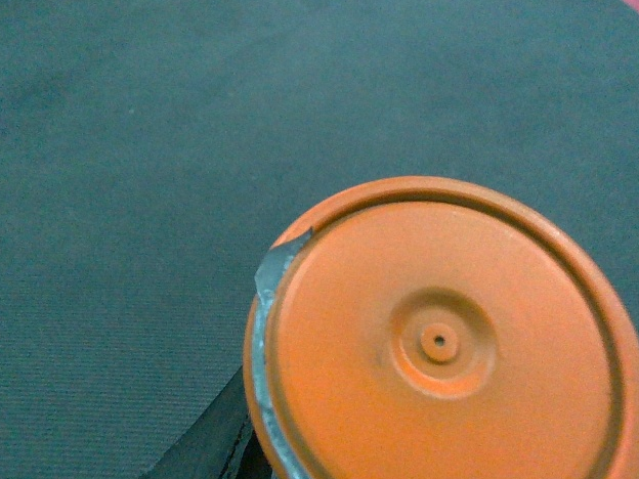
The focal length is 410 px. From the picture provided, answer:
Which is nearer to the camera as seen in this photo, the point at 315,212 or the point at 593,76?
the point at 315,212

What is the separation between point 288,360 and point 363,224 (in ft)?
0.08

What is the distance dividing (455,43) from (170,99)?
35.8 centimetres

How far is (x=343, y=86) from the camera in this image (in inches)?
17.88

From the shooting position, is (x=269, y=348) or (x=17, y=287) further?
(x=17, y=287)

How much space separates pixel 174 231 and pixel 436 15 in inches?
20.23

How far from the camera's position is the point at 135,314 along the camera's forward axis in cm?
25.5

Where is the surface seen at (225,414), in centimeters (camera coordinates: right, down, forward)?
(-1.5, 2.9, 6.7)

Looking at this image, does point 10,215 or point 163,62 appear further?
point 163,62

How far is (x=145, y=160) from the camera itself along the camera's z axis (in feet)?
1.22

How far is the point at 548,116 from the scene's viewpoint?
0.40 metres

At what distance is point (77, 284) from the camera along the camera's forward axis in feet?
0.90

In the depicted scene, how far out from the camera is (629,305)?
24.6 centimetres

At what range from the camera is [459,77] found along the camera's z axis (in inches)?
18.10

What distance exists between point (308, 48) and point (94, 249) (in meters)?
0.38

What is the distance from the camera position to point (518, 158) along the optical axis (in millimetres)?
351

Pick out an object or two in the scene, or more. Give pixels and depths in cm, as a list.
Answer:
- orange cap (442, 343): 6.0 cm

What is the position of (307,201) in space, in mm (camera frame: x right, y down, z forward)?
(-9, -30, 321)
